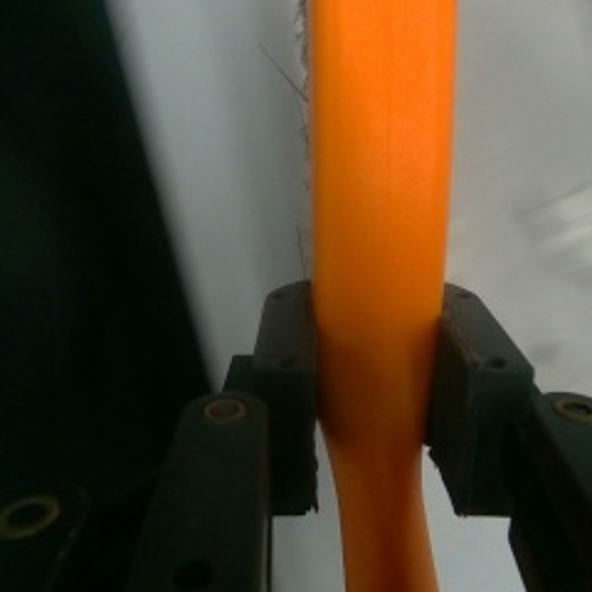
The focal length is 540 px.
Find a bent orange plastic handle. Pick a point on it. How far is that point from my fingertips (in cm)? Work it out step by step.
Where the fingertips would meet: pixel (361, 336), depth: about 11.2 cm
Bent orange plastic handle: pixel (381, 40), depth: about 7.8 cm
Forward = object depth - fingertip depth = 7.8 - 11.2 = -3.4 cm
Right of the fingertips: about 0.0 cm
Down from the fingertips: about -4.6 cm
Total distance = sqrt(forward^2 + right^2 + down^2) = sqrt((-3.4)^2 + 0.0^2 + (-4.6)^2) = 5.7 cm
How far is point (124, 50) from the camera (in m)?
0.198
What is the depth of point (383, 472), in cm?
9.4
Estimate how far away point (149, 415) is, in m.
0.205
